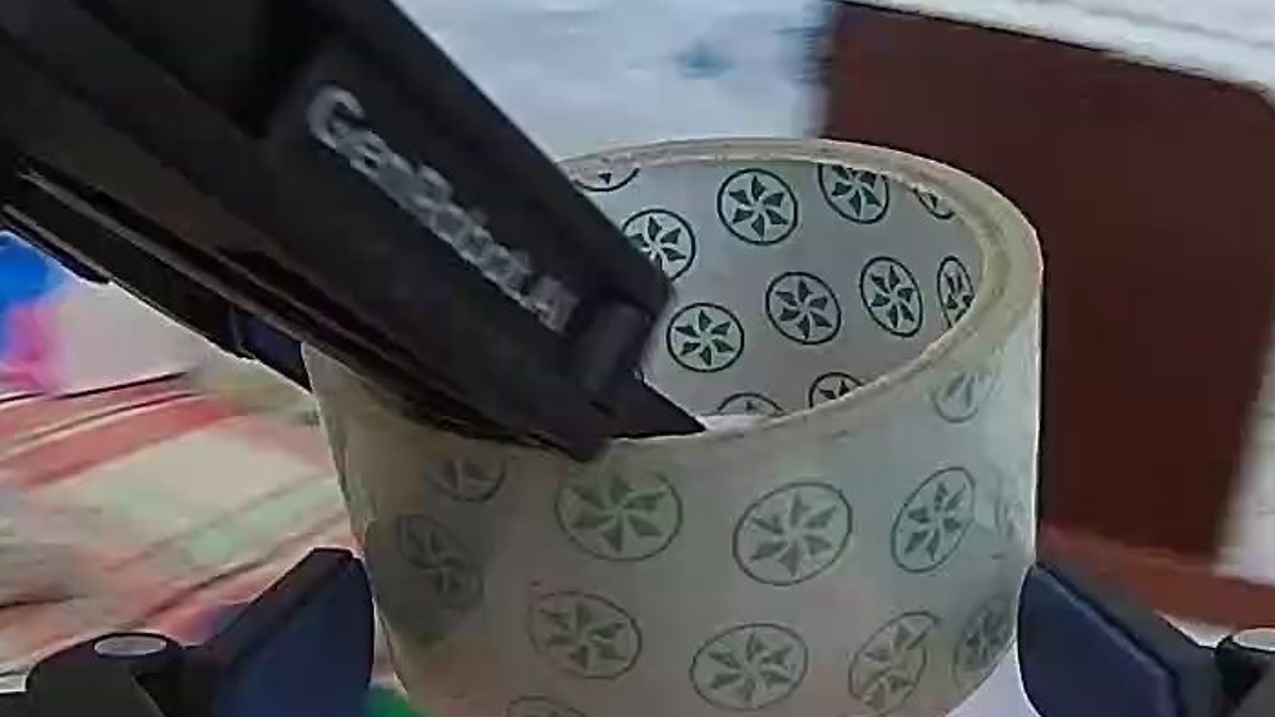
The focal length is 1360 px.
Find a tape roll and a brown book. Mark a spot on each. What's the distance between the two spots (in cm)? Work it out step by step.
Tape roll: pixel (706, 542), depth ≈ 11.0 cm
Brown book: pixel (1108, 250), depth ≈ 53.7 cm
Gap across the image ≈ 16.4 cm
Depth gap = 53.7 - 11.0 = 42.7 cm
Straight-line distance = √(gap across the image² + depth gap²) = √(16.4² + 42.7²) = 45.7 cm
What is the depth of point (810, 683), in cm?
11.5
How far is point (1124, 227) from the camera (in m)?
0.534
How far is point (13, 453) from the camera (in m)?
0.542
